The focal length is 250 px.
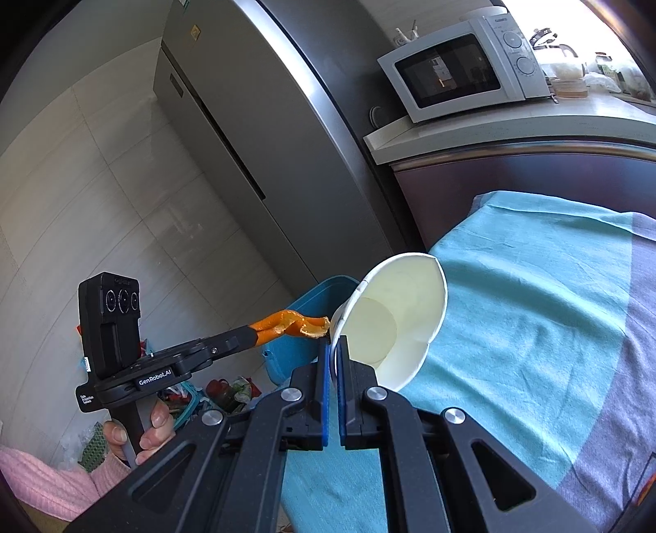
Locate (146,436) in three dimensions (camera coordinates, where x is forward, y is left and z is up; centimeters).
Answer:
(14.4, 15.8, -13.1)

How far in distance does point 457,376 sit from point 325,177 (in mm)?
607

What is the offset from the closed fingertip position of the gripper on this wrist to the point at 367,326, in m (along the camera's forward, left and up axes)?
(0.021, -0.022, 0.011)

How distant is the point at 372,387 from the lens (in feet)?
0.26

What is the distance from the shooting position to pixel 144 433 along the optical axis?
0.478 feet

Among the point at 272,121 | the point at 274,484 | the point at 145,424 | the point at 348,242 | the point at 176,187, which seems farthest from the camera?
the point at 176,187

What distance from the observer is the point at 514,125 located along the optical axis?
30.4 cm

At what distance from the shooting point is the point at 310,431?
2.55 inches

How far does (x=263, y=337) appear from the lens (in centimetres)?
20.8

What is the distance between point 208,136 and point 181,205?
432mm

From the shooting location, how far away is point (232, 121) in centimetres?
68.4

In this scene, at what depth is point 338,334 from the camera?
11.4 centimetres

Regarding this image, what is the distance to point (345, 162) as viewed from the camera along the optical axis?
0.56m

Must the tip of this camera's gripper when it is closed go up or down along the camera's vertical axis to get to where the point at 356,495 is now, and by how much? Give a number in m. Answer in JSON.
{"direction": "down", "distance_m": 0.105}

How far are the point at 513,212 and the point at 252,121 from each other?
0.73 metres

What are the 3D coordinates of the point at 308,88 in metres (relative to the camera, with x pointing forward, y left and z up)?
(0.467, 0.052, 0.468)

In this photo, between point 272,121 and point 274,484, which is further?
point 272,121

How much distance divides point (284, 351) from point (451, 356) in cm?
34.6

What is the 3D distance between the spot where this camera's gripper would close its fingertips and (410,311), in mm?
58

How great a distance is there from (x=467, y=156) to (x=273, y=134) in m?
0.52

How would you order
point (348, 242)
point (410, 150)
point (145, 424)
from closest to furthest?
point (145, 424), point (410, 150), point (348, 242)

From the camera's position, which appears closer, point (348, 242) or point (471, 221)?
point (471, 221)

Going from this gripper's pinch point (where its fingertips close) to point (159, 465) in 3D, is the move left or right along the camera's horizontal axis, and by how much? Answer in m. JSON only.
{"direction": "left", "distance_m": 0.045}

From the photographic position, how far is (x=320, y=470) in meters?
0.15

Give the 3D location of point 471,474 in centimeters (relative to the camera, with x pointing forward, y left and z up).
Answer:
(4.0, -3.4, -4.5)

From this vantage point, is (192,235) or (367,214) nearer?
(367,214)

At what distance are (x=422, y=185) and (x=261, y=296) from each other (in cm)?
114.2
